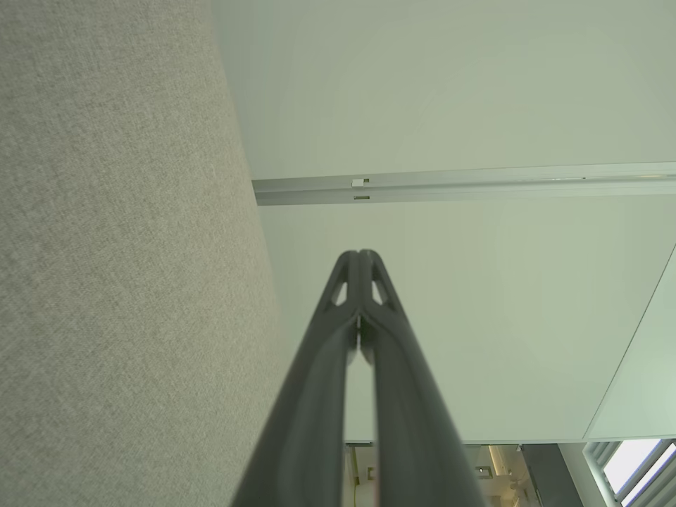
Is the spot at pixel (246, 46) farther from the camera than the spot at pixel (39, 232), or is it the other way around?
the spot at pixel (246, 46)
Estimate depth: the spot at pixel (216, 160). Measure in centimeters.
roughly 30.2 cm
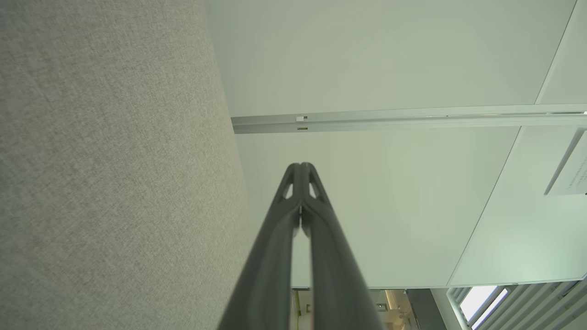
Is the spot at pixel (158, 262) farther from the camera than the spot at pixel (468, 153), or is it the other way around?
the spot at pixel (468, 153)
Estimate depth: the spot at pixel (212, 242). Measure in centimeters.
roughly 29.8 cm
